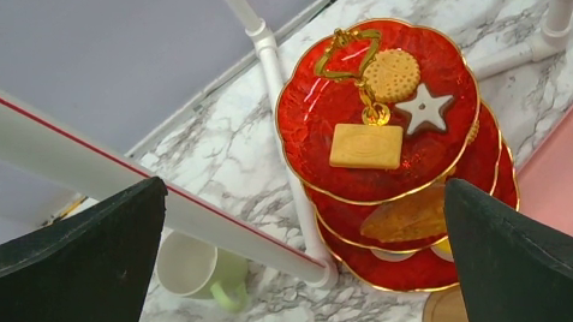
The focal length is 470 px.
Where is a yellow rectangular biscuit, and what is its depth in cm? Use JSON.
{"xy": [359, 147], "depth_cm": 37.2}
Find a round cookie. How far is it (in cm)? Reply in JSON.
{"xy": [391, 76], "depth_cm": 38.8}
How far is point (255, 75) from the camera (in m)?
0.739
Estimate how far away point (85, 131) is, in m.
0.694
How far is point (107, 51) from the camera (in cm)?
62.1
